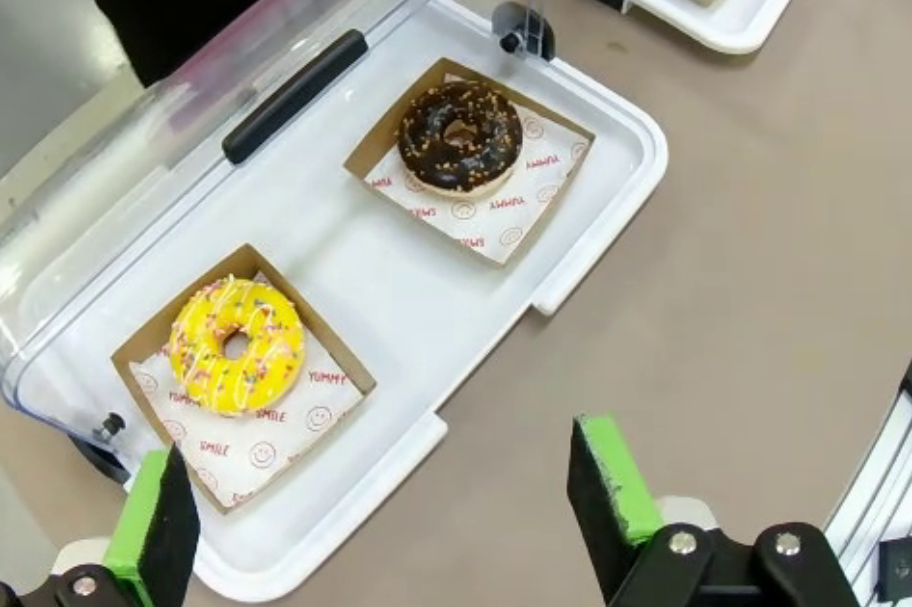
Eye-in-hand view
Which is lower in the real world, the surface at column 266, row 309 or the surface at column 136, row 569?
The surface at column 266, row 309

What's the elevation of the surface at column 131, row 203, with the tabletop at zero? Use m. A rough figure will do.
0.19 m

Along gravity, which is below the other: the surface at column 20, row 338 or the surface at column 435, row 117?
The surface at column 435, row 117

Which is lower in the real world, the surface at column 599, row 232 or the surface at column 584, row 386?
The surface at column 584, row 386

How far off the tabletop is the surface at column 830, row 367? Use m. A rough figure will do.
0.00 m

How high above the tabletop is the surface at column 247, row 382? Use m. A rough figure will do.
0.04 m

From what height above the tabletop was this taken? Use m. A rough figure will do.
0.46 m

